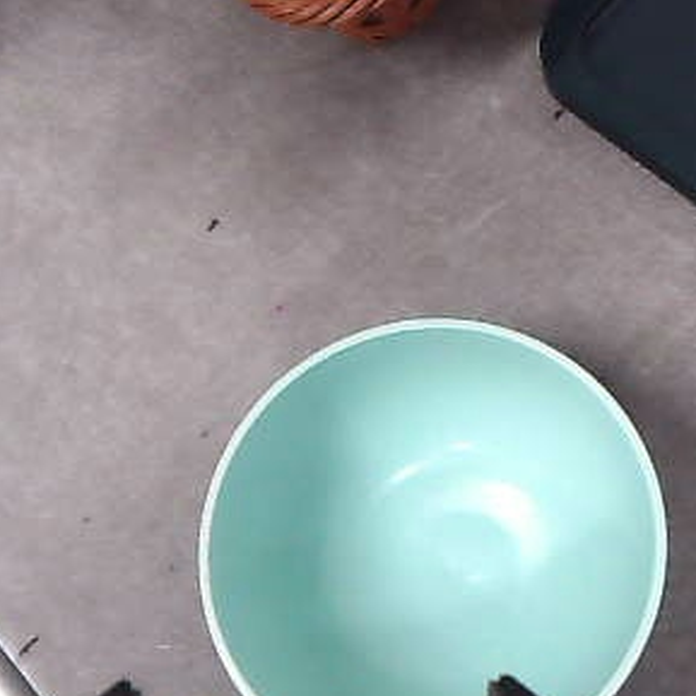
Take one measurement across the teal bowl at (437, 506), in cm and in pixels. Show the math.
Real size ≈ 12.5 cm
Opposite edges: (225, 661), (637, 436)
Size in the image = √((637 - 225)² + (661 - 436)²) = 469 px
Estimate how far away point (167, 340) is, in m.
0.377
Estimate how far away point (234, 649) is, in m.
0.297
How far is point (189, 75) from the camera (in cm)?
40.3
